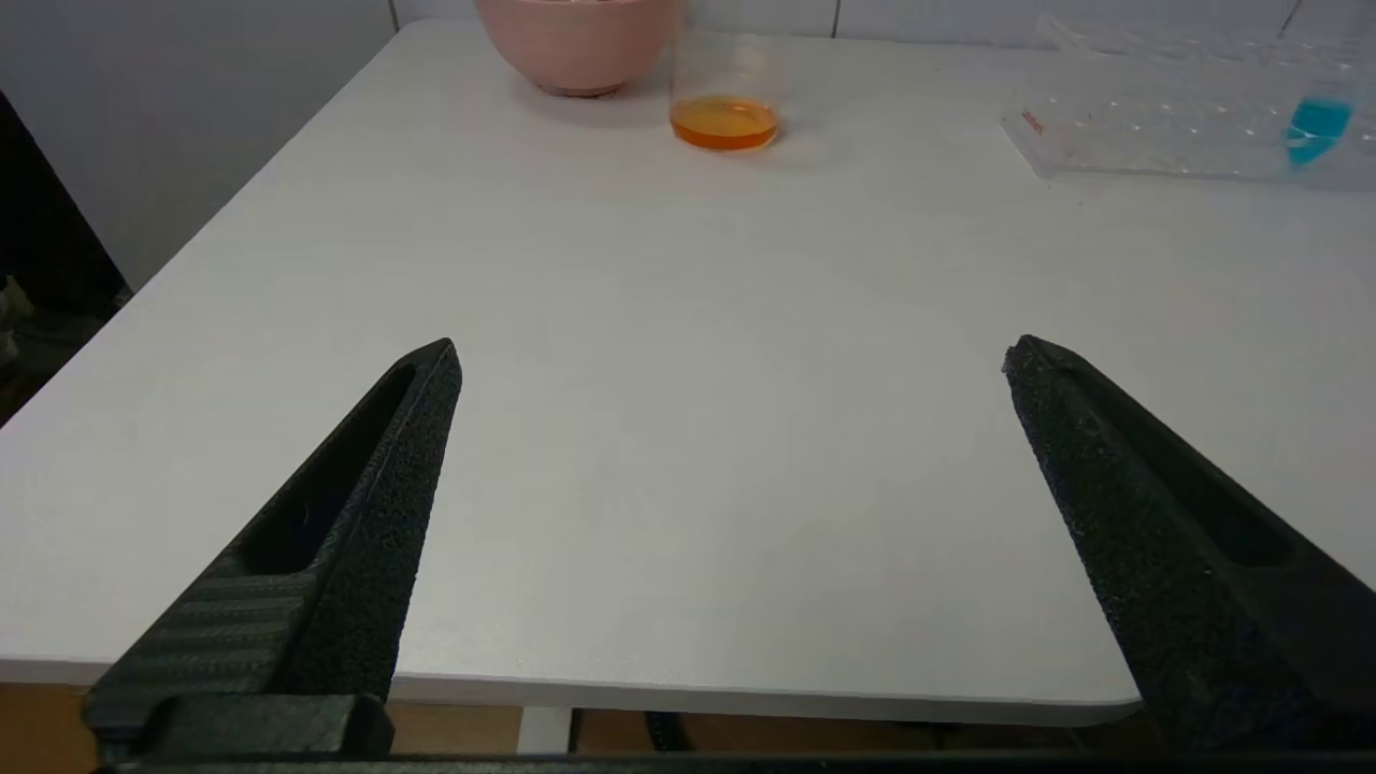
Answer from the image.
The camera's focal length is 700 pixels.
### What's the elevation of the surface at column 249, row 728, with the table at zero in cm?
14.7 centimetres

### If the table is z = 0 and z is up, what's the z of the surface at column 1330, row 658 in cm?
14.9 centimetres

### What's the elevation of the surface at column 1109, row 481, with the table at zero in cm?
13.8 centimetres

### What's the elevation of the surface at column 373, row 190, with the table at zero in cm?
0.0 centimetres

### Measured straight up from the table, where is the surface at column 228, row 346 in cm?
0.0 centimetres

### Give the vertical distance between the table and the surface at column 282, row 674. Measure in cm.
14.4 centimetres

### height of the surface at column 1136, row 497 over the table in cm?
14.1 centimetres

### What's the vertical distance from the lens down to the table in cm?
21.0 centimetres

